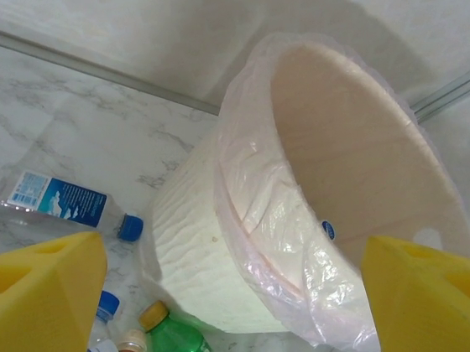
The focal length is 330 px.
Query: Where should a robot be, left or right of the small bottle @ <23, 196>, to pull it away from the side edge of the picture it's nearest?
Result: right
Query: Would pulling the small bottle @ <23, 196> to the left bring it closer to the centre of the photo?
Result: no
